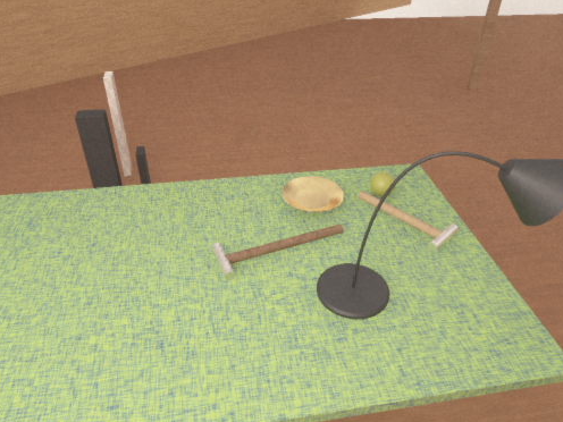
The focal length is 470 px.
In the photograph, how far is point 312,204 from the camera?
4.411 feet

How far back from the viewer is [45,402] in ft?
2.809

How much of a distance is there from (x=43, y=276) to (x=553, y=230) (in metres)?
2.266

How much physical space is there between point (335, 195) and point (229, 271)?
1.423 ft

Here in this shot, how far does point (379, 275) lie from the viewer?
1102 millimetres

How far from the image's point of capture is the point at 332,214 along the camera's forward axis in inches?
51.74

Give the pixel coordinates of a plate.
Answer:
(312, 194)

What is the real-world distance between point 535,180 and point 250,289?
62.6cm

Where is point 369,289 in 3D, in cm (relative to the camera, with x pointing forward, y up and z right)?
(106.4, -17.9, 20.0)

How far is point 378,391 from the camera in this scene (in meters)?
0.881

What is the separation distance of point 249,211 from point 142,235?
29.3 cm

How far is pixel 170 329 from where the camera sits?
990mm

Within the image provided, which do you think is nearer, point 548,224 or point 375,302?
point 375,302

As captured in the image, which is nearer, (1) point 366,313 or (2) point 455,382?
(2) point 455,382

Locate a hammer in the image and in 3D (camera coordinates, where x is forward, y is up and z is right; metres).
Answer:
(414, 222), at (1.259, -0.032, 0.359)

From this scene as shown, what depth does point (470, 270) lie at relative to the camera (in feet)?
3.758

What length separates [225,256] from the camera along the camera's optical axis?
1.133m

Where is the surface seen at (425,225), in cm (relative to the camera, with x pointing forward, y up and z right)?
(124.5, -3.8, 38.3)
